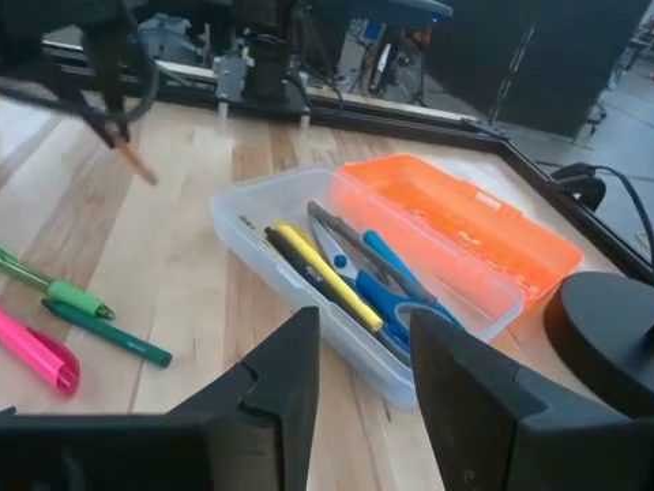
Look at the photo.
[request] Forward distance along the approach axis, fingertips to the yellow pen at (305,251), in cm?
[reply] The yellow pen at (305,251) is 21.8 centimeters ahead.
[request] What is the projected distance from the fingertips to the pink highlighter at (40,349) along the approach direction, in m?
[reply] 0.097 meters more.
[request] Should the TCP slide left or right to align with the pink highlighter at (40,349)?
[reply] For the pink highlighter at (40,349), it's left.
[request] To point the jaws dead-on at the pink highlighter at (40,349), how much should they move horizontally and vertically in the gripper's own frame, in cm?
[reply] The sideways and vertical offset from the gripper's axis to the pink highlighter at (40,349) is 15.6 centimeters left and 7.2 centimeters down.
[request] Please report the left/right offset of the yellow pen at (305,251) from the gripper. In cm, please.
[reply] 2.5 centimeters left to line up with the yellow pen at (305,251).
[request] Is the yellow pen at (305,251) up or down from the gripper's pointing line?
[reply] To aim directly at the yellow pen at (305,251), the end effector must shift, in its own frame, down.
